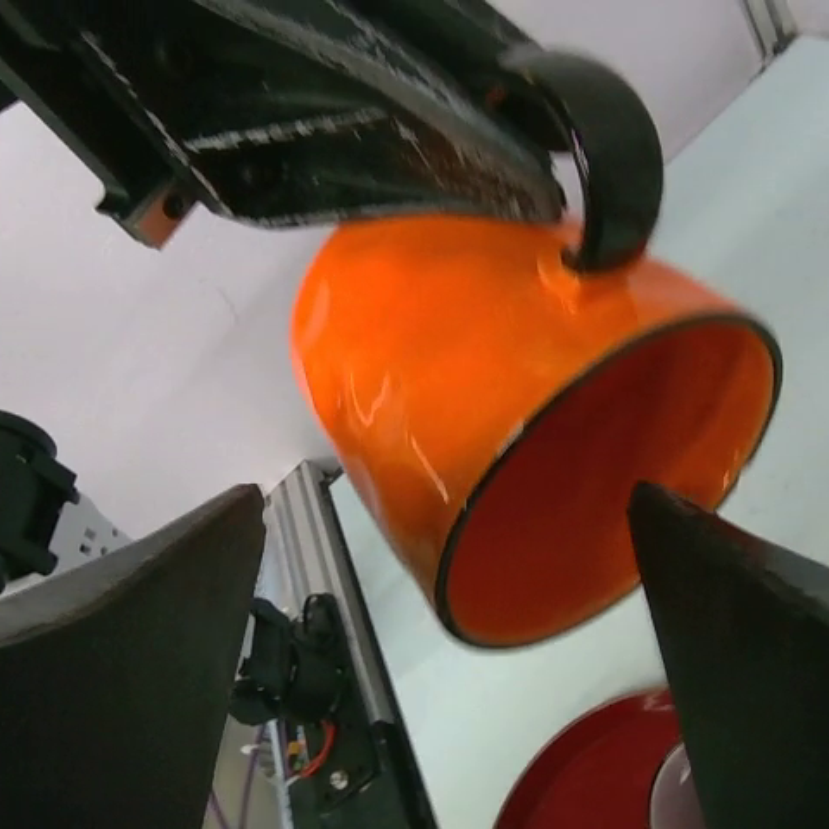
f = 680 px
**When the dark red plate @ x=591, y=778 is dragged toward the photo's centre, which side of it leads, right or left?**
left

**To shove the dark red plate @ x=591, y=778 toward the middle of the image, which side of it do you press on, left or right?**
right

